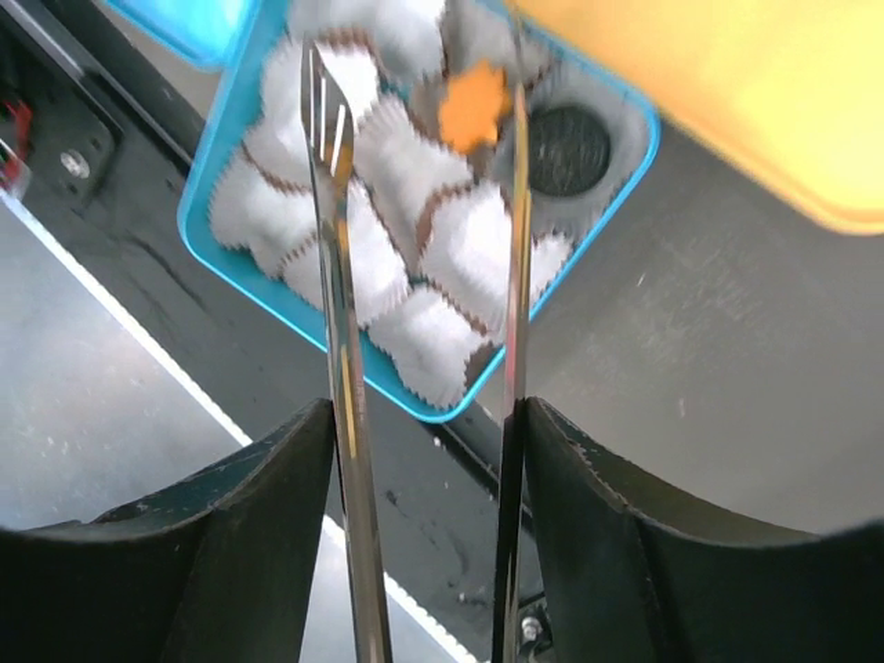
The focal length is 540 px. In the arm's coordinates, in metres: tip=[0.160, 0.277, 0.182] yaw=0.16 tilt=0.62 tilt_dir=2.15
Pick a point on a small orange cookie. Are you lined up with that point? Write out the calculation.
Small orange cookie: at (477, 102)
Where the gripper would land, going straight down: (510, 290)
Error right in the image ~ -0.020 m
Error up in the image ~ 0.092 m
Image right, in the arm's axes = (cos(yaw), sin(yaw)) = (cos(0.16), sin(0.16)) = (0.987, 0.159)
Image up, in the arm's axes = (-sin(yaw), cos(yaw)) = (-0.159, 0.987)
Move = error right * image right + error up * image up = -0.020 * (0.987, 0.159) + 0.092 * (-0.159, 0.987) = (-0.034, 0.088) m
Goal = tip + move = (0.160, 0.277) + (-0.034, 0.088) = (0.126, 0.365) m
Distance to move = sqrt((-0.034)**2 + 0.088**2) = 0.094 m
Lined up (within 0.02 m)? 0.094 >= 0.02, so no
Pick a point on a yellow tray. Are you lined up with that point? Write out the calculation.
Yellow tray: at (775, 82)
Where the gripper would land, going straight down: (510, 290)
Error right in the image ~ 0.112 m
Error up in the image ~ 0.100 m
Image right, in the arm's axes = (cos(yaw), sin(yaw)) = (cos(0.16), sin(0.16)) = (0.987, 0.159)
Image up, in the arm's axes = (-sin(yaw), cos(yaw)) = (-0.159, 0.987)
Move = error right * image right + error up * image up = 0.112 * (0.987, 0.159) + 0.100 * (-0.159, 0.987) = (0.095, 0.117) m
Goal = tip + move = (0.160, 0.277) + (0.095, 0.117) = (0.255, 0.394) m
Distance to move = sqrt(0.095**2 + 0.117**2) = 0.151 m
Lined up (within 0.02 m)? 0.151 >= 0.02, so no
